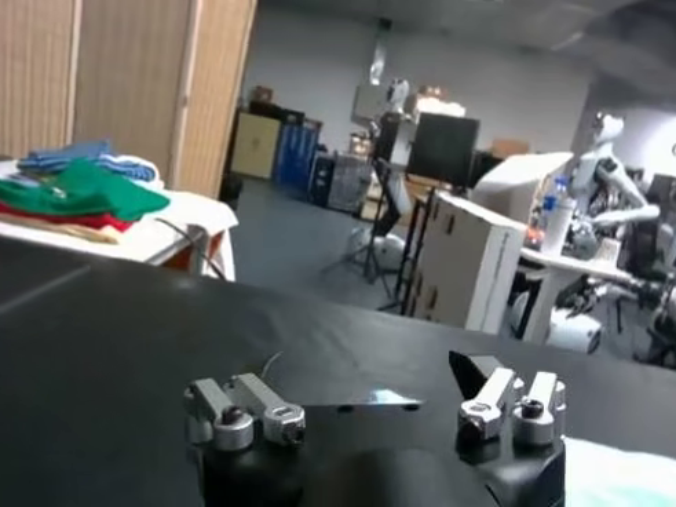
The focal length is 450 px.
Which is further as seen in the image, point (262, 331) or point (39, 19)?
point (39, 19)

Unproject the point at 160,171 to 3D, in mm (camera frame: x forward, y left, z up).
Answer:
(2098, 816, 376)

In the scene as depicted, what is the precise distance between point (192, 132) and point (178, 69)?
1.069 ft

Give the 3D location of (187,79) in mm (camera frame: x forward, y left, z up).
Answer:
(2001, 659, 765)

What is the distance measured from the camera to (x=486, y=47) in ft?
19.363

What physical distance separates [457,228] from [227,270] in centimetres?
82.1

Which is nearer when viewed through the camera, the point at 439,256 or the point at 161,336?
the point at 161,336

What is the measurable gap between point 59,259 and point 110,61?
5.789 feet

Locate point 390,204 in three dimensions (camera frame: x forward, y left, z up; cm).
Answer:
(382.1, -44.5, 41.2)

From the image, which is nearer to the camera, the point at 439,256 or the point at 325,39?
the point at 439,256

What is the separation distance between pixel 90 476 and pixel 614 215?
2.965 m

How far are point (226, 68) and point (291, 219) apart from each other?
9.377ft

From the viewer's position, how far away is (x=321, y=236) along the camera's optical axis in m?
4.682

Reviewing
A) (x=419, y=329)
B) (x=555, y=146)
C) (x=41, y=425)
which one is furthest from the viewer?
(x=555, y=146)

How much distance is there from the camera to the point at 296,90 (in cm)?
641.3

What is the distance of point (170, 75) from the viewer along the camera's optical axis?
2.000 m

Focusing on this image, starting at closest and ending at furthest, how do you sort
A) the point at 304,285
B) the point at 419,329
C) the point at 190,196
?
1. the point at 419,329
2. the point at 190,196
3. the point at 304,285

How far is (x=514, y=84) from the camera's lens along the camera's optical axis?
5.963m

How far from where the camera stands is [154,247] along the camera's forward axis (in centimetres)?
77.1

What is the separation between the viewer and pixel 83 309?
487 millimetres

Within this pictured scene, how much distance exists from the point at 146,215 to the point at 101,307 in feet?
1.346

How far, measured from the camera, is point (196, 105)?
2181mm

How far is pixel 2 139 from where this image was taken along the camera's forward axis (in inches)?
76.95
